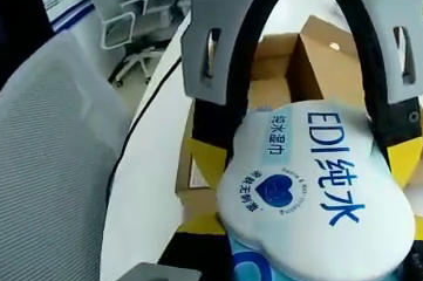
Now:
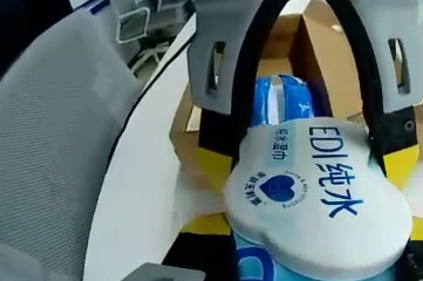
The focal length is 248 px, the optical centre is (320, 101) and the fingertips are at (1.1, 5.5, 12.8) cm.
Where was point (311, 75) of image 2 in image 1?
[309, 93]
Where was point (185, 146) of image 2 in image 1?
[192, 199]
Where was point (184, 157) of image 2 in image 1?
[188, 203]
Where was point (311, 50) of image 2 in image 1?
[308, 68]
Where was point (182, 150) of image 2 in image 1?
[189, 202]
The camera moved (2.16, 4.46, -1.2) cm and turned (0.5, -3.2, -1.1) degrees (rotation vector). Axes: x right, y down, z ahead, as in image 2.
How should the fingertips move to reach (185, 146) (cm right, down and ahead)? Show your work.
Same point in image 1: (192, 199)
Lens distortion: too large to triangulate
Depth by eye ≈ 20.0 cm
Right of the camera ≈ -12.4 cm
Down from the camera ≈ 4.2 cm
Offset = (right, down, depth) - fingertips = (-12.4, 4.2, 20.0) - (1.1, 5.5, 12.8) = (-13.5, -1.3, 7.2) cm
Between the fingers? no
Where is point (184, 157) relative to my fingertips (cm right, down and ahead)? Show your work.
Same point in image 1: (188, 203)
Lens distortion: too large to triangulate
Depth by eye ≈ 20.7 cm
Right of the camera ≈ -13.0 cm
Down from the camera ≈ 5.4 cm
Offset = (right, down, depth) - fingertips = (-13.0, 5.4, 20.7) - (1.1, 5.5, 12.8) = (-14.1, -0.1, 7.9) cm
Between the fingers? no
